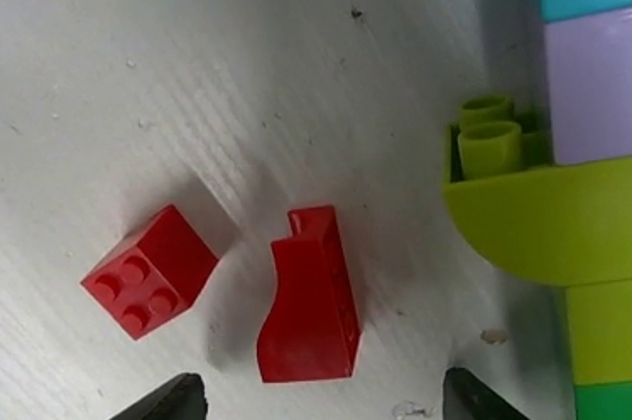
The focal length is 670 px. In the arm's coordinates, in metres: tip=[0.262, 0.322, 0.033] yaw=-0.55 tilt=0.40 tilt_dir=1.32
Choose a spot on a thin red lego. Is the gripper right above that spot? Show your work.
Thin red lego: at (311, 333)
Where the gripper would land: (327, 370)
Offset right in the picture ≈ 0.000 m
Offset up in the picture ≈ 0.020 m
Picture right, in the arm's axes = (cos(yaw), sin(yaw)) = (cos(-0.55), sin(-0.55)) = (0.853, -0.523)
Picture up, in the arm's axes = (-sin(yaw), cos(yaw)) = (0.523, 0.853)
Move = offset right · picture right + offset up · picture up = 0.000 · (0.853, -0.523) + 0.020 · (0.523, 0.853) = (0.010, 0.017) m
Target = tip + move = (0.262, 0.322) + (0.010, 0.017) = (0.272, 0.339) m
Length of the move = √(0.010² + 0.017²) = 0.01972 m
Lined up (within 0.02 m)? 0.01972 < 0.02, so yes
